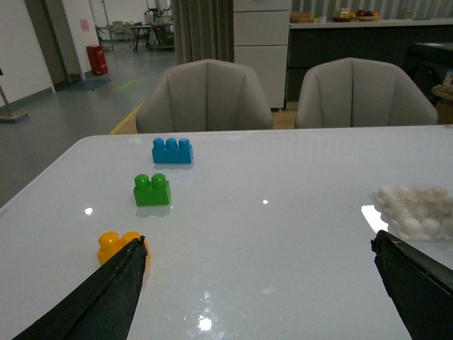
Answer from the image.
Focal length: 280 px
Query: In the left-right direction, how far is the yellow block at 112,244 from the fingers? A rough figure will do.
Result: To line the gripper up with the yellow block at 112,244, it needs to move 16 centimeters to the left.
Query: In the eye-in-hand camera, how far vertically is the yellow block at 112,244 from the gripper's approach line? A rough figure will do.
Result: The gripper's vertical error to the yellow block at 112,244, expressed in its own frame, is 21 centimeters down.
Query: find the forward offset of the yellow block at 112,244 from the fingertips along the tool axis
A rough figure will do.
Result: The yellow block at 112,244 lies ahead of the gripper tips, along the gripper axis, by 21 centimeters.
